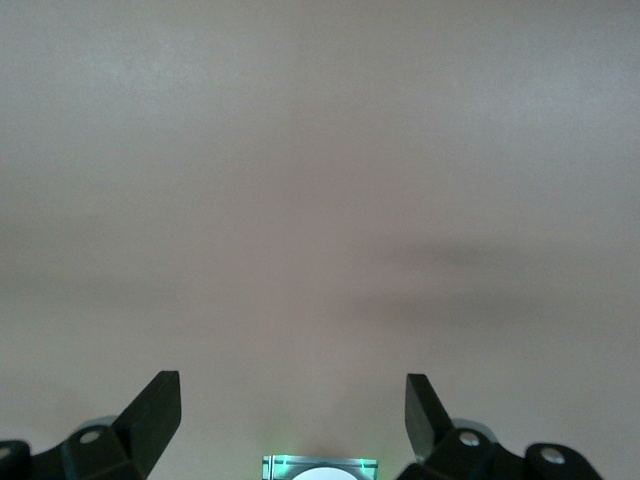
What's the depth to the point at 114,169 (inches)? The camera is 20.5 inches from the point at 114,169.
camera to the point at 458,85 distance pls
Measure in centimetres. About 50.4 centimetres from the camera.
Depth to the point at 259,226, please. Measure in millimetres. It's roughly 544 millimetres from the lens.
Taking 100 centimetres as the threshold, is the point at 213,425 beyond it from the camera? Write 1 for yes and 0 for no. 0
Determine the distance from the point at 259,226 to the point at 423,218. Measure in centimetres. My estimate is 23.1 centimetres.
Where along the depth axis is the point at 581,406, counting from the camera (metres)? The camera is 0.625 metres from the point at 581,406.
